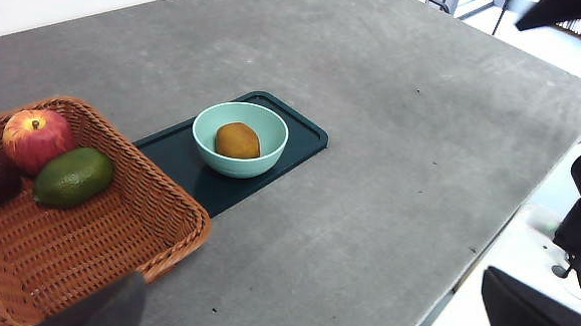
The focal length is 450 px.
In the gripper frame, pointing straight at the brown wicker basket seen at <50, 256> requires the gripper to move down.
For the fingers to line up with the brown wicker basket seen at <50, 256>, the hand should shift 26.8 cm left.
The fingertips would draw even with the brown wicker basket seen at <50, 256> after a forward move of 29.8 cm.
